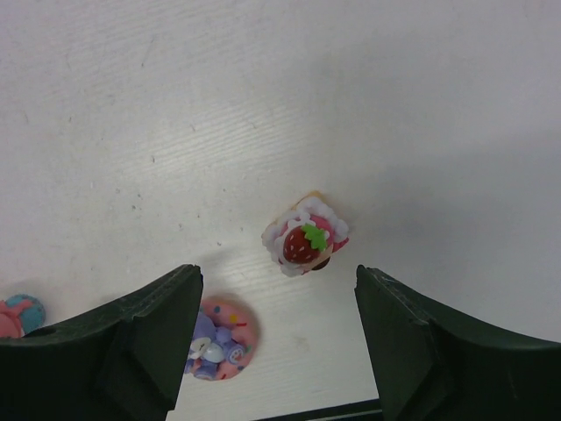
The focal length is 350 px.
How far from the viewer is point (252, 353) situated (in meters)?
0.256

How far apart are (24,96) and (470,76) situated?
0.328 meters

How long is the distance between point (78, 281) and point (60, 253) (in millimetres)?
26

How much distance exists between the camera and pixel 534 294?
0.803ft

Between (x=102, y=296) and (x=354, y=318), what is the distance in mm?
200

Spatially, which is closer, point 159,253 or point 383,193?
point 383,193

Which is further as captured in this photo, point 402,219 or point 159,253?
point 159,253

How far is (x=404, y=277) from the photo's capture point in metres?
0.252

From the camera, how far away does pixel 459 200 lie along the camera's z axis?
242 millimetres

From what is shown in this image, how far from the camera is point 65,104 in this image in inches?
10.27

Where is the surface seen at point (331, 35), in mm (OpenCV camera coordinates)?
(37, -120, 237)

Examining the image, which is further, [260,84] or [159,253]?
[159,253]

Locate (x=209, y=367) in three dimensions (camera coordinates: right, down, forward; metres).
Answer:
(-0.049, 0.112, 0.244)

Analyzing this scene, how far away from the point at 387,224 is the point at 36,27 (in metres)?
0.299

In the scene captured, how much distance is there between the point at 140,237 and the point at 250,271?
0.090 meters

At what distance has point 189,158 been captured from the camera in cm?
25.6

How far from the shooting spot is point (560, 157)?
23.3 centimetres

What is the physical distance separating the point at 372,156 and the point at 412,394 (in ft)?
0.594

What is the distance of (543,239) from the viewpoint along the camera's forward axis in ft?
0.787

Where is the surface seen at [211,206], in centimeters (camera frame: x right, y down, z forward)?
(-5.0, -0.2, 25.9)

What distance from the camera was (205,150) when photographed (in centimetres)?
25.4
